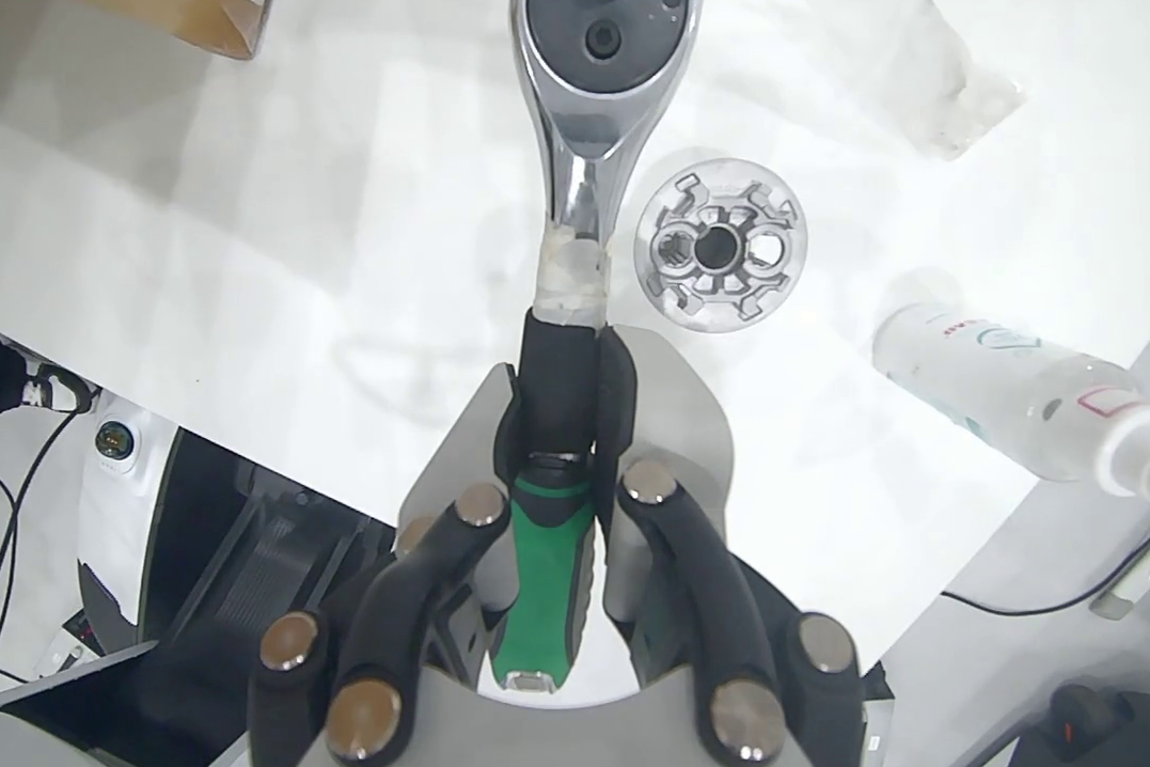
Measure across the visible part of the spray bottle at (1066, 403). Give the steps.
Real size: about 4.0 cm
Edges: (1032, 473), (1091, 355)
Size in pixels = sqrt((1091 - 1032)^2 + (473 - 355)^2) = 132 px
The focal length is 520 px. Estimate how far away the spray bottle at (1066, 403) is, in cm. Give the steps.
Distance = focal length * real size / size in pixels = 520 * 4.0 / 132 = 15.8 cm
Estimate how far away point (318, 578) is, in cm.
66.9
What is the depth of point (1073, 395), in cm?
14.1
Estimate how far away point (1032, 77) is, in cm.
20.0
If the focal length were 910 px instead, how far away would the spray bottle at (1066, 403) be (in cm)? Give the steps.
Distance = focal length * real size / size in pixels = 910 * 4.0 / 132 = 27.6 cm
